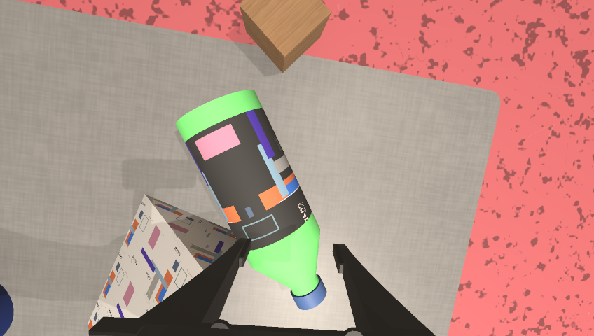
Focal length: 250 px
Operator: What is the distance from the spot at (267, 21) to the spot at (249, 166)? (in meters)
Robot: 0.108 metres
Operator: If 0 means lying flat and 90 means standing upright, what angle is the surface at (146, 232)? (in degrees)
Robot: 45°
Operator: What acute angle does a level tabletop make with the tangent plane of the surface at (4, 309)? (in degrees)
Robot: 90°
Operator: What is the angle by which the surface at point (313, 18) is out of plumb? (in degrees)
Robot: 90°
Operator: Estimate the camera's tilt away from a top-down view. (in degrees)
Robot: 8°
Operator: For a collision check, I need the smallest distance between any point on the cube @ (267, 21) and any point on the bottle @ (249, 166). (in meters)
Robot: 0.033 metres
